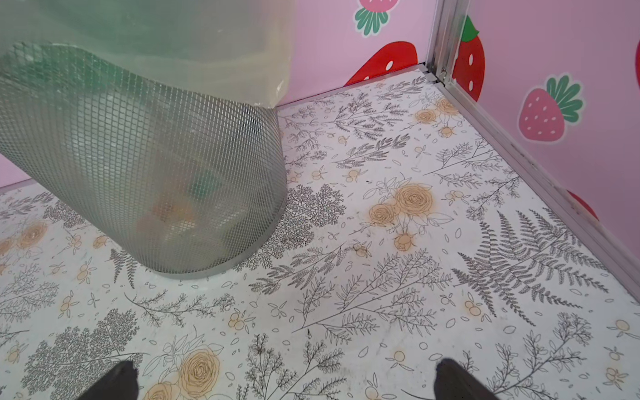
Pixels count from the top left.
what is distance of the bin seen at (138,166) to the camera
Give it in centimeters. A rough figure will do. about 19 centimetres
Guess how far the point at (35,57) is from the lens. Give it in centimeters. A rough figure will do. about 13 centimetres
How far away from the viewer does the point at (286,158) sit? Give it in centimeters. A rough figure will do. about 43 centimetres
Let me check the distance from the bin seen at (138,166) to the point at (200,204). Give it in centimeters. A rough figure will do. about 7 centimetres
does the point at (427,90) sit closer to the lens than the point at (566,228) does nope
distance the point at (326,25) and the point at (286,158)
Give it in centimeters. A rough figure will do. about 20 centimetres
